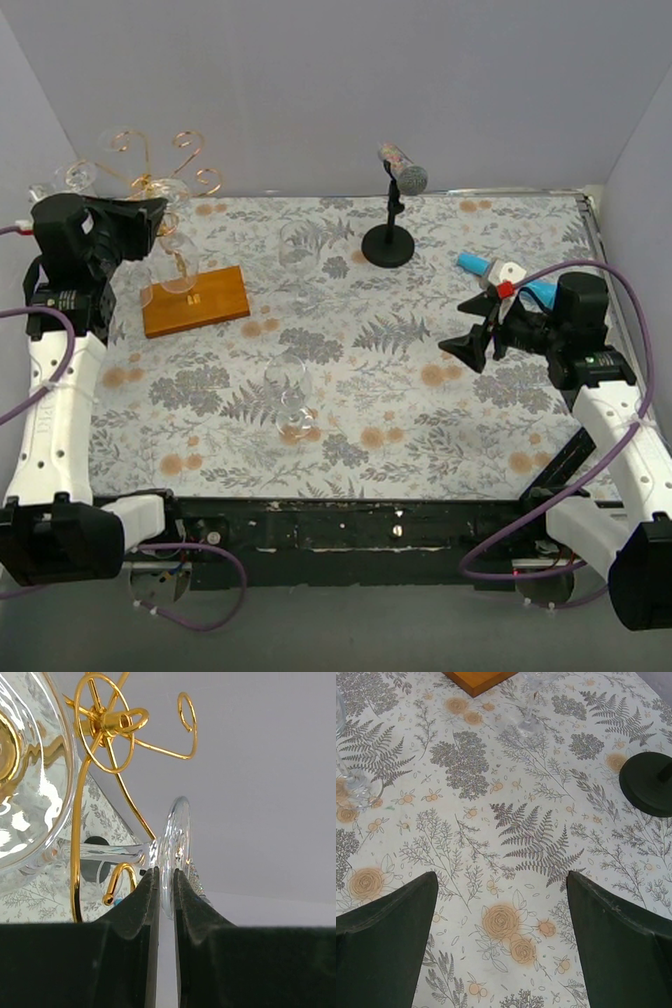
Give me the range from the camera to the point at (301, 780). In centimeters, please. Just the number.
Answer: 55.4
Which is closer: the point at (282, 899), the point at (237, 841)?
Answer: point at (237, 841)
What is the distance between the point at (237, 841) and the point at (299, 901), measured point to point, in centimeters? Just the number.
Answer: 39.4
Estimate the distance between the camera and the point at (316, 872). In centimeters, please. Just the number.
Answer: 80.9
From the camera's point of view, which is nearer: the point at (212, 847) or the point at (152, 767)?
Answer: point at (152, 767)
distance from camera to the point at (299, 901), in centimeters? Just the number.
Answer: 96.9
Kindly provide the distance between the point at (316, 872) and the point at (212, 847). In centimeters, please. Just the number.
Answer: 31.5
